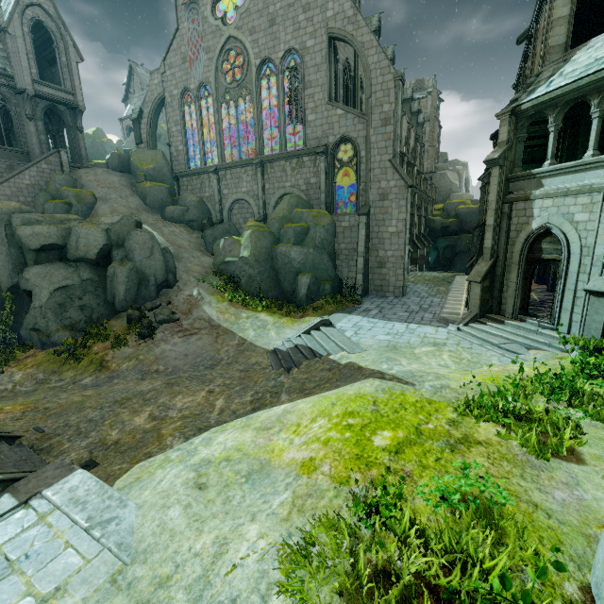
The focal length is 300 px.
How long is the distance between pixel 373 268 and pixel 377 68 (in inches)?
505

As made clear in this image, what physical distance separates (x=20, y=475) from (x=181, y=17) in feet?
113

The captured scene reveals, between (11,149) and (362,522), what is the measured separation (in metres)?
35.1

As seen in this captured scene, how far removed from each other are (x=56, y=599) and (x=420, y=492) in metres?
5.11

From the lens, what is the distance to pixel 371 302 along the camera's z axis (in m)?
20.3

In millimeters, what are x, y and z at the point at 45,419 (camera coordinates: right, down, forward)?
(-8252, 3784, 9727)

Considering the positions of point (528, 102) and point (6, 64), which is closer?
point (528, 102)

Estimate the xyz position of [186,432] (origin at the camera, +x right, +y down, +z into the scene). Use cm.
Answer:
(-323, 365, 844)

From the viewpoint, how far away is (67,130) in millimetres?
27750

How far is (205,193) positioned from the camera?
2831cm

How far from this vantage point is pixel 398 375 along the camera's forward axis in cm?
824

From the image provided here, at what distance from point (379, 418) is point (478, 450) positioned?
1753 mm

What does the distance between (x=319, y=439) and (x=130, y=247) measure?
1717 cm

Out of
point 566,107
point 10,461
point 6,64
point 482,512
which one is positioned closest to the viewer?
point 482,512

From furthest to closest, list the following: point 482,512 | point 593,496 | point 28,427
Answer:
point 28,427, point 593,496, point 482,512

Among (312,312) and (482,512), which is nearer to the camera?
(482,512)

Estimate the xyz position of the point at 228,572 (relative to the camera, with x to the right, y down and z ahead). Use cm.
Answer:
(-91, 337, 377)

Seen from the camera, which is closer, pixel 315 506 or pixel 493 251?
pixel 315 506

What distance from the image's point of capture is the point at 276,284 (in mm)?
21109

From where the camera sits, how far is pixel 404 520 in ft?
11.6

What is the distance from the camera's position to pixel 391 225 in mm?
20938

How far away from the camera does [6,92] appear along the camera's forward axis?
940 inches

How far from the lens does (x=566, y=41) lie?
11.8 metres
